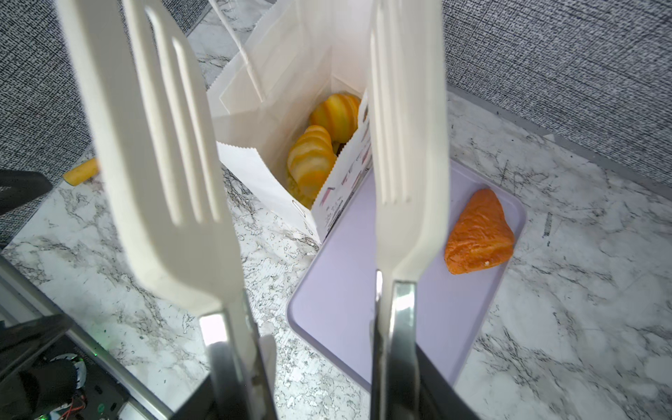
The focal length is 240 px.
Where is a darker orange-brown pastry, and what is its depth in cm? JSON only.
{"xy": [481, 239], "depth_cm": 36.0}
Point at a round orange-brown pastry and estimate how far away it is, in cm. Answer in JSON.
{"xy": [334, 114], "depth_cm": 34.2}
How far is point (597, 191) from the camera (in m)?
0.417
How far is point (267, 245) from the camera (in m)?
0.414
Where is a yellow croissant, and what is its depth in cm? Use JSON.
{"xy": [311, 159], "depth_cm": 27.6}
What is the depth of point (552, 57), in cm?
38.0
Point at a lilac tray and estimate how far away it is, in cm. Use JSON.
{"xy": [330, 307], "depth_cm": 38.3}
